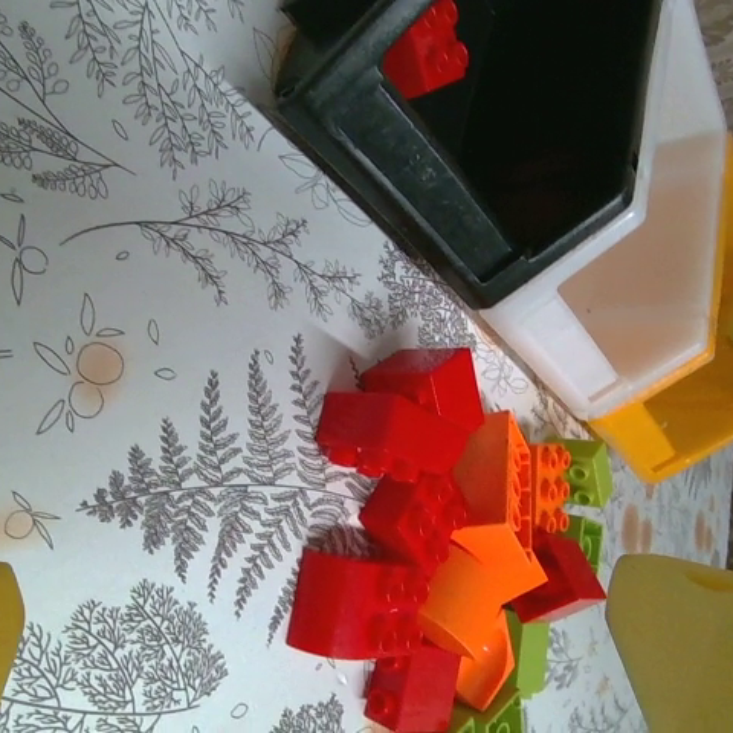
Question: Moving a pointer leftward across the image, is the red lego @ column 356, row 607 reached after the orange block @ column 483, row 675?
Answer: yes

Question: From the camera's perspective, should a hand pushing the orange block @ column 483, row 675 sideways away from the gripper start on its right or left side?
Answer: left

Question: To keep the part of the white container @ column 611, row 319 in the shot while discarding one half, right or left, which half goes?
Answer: left

